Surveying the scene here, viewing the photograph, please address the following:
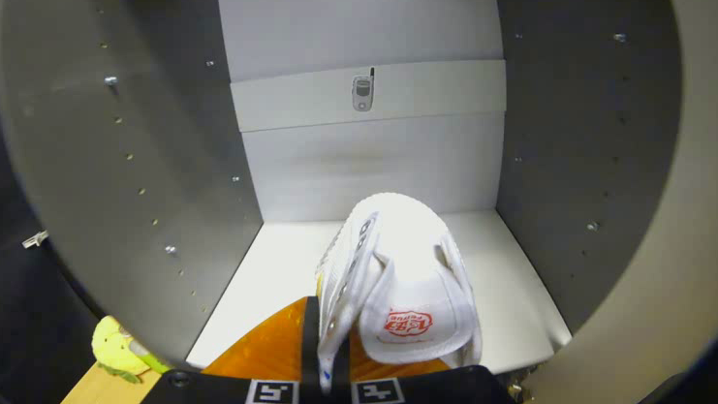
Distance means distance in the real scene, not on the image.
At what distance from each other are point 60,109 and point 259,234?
0.338m

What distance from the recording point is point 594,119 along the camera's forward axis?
184 mm

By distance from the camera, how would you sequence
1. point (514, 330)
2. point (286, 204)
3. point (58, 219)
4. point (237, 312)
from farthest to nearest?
point (286, 204) > point (237, 312) > point (514, 330) > point (58, 219)

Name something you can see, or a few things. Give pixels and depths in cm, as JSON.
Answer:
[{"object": "open shoe cabinet", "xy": [109, 91], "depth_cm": 15.6}]

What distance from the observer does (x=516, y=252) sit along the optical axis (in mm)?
343

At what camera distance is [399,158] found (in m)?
0.393

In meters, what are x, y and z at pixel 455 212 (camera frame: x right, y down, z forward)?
(0.138, 0.020, 0.440)

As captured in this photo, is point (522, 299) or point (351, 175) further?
point (351, 175)

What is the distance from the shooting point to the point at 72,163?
131mm

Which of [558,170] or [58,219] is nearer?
[58,219]

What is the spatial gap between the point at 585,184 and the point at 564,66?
113 millimetres

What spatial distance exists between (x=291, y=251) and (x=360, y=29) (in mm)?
318

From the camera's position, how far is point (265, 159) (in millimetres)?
399

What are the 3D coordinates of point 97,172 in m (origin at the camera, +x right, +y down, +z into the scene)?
(-0.169, -0.015, 0.155)

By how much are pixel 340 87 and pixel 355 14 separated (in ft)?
0.335

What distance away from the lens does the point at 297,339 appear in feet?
0.346

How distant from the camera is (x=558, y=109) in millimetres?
233

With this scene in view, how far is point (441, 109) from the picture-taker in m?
0.355
